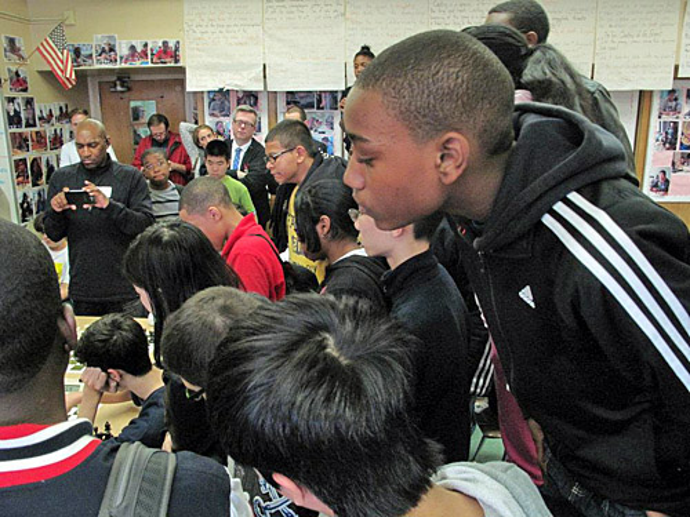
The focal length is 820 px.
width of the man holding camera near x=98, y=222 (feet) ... 1.7
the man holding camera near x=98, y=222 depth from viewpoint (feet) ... 12.5
